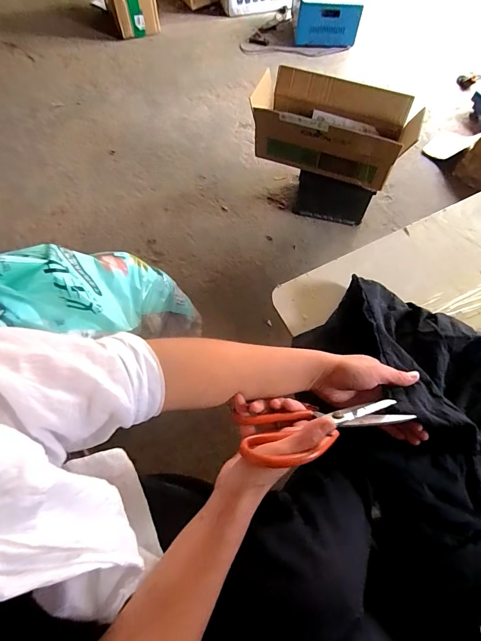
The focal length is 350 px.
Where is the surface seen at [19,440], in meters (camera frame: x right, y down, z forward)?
(-0.142, 0.077, 0.244)

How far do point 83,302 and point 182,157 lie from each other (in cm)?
83.3

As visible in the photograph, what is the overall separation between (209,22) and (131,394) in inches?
75.71

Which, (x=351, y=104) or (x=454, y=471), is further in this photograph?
(x=351, y=104)

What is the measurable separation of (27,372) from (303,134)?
0.857 metres

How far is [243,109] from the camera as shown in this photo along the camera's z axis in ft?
4.532

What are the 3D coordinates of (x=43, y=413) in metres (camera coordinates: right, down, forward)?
(-0.140, 0.066, 0.268)

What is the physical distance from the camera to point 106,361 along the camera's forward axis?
332mm

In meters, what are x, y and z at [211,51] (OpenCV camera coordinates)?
(-0.127, -1.190, 1.512)

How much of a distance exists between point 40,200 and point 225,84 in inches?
33.35

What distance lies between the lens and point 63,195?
124.1 centimetres

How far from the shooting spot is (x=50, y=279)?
612 millimetres

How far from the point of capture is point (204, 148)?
1.285 metres

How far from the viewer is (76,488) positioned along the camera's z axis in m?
0.272

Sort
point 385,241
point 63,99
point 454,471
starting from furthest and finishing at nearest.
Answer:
point 63,99 > point 385,241 > point 454,471

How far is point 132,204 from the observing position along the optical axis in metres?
1.192

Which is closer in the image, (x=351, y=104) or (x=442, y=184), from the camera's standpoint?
(x=351, y=104)

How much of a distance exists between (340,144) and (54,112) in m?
1.216

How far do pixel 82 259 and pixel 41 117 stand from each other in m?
1.119

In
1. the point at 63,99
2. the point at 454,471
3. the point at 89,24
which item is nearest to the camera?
the point at 454,471

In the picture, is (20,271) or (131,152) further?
(131,152)

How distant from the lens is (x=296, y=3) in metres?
1.451

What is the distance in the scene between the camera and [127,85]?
1448mm
